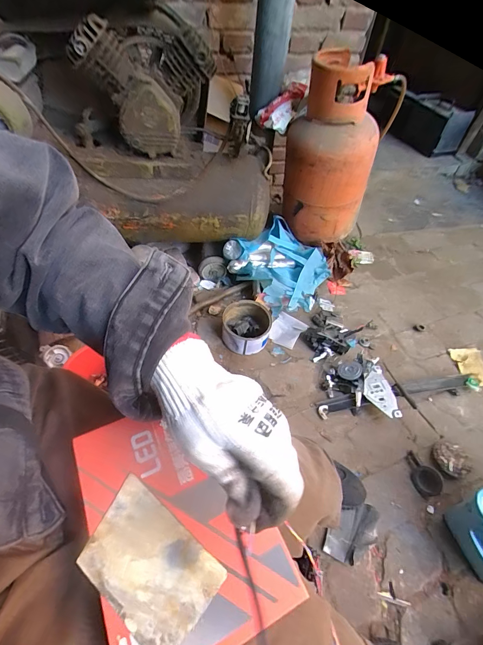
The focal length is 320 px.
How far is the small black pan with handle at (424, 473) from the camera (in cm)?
80.0
